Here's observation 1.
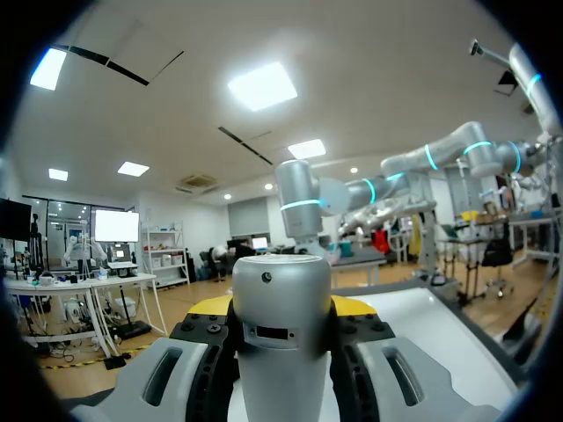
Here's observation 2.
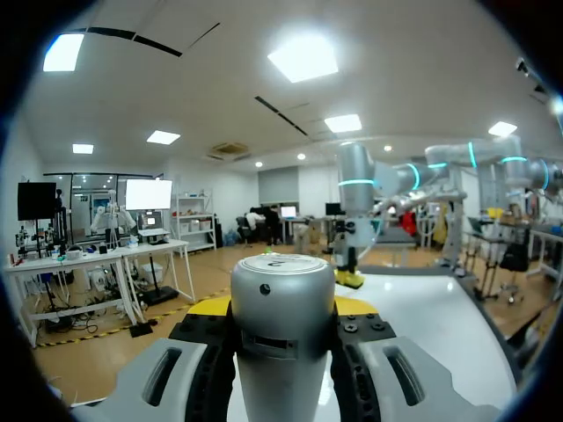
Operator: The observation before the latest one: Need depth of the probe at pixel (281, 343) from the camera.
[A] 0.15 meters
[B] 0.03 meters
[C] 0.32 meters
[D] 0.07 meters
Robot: D
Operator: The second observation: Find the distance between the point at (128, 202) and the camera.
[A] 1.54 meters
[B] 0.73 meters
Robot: A
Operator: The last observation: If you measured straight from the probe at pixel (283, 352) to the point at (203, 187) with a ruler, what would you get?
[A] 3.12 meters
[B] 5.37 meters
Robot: B
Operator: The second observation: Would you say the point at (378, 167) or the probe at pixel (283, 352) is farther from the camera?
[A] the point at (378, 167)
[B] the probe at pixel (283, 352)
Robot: A
